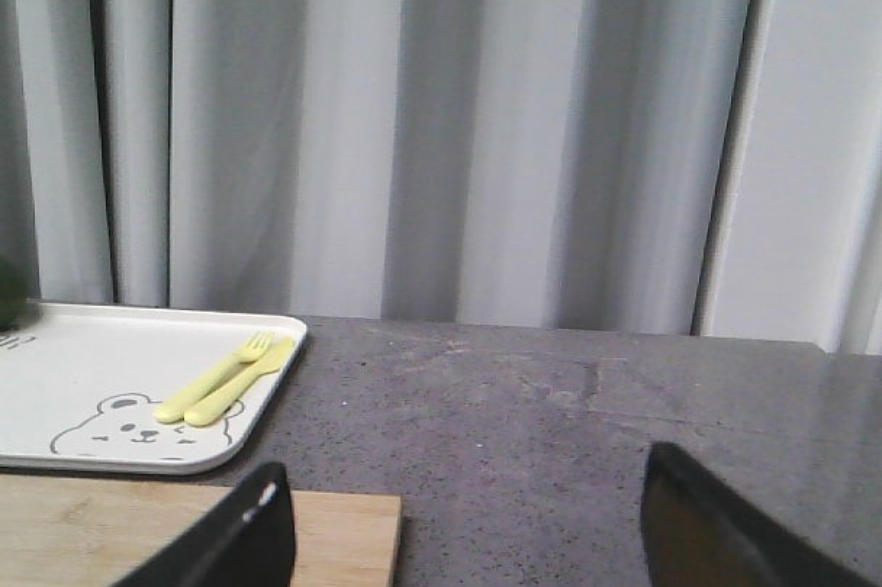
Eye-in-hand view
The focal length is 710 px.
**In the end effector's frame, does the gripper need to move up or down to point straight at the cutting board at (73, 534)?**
down

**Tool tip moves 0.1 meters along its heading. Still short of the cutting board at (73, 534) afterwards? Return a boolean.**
true

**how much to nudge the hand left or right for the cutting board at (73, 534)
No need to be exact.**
left: 20 centimeters

